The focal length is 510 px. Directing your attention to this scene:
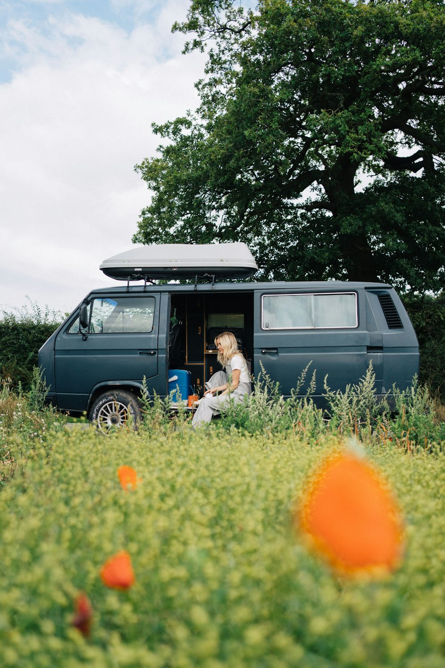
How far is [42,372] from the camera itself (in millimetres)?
7285

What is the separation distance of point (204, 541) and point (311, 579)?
15.8 inches

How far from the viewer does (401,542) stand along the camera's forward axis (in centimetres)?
175

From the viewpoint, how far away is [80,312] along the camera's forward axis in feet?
24.0

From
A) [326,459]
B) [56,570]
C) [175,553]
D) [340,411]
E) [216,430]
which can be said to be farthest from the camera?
[340,411]

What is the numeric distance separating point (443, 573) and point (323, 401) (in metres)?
5.09

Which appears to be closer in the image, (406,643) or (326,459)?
(406,643)

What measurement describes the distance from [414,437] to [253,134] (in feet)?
28.5

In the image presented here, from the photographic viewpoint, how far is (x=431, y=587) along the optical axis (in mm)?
1813

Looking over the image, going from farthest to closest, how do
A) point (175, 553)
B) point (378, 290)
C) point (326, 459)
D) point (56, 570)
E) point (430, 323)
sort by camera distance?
point (430, 323) → point (378, 290) → point (326, 459) → point (175, 553) → point (56, 570)

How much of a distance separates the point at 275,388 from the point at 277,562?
5.14 meters

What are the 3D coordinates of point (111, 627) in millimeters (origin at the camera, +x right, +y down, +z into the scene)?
(-353, 932, 1629)

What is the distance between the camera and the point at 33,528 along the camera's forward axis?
1.86 meters

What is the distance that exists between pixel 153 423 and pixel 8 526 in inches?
105

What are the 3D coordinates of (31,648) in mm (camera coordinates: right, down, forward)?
(-478, 787, 1283)

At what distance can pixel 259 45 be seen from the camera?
42.6ft

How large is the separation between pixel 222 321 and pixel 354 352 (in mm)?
2809

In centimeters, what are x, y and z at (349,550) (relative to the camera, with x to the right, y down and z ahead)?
(37, 63, 149)

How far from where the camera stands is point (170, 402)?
5344 millimetres

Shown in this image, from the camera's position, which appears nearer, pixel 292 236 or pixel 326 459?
pixel 326 459

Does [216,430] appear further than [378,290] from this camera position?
No

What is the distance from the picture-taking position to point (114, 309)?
7.41 m

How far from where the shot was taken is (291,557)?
4.65 ft
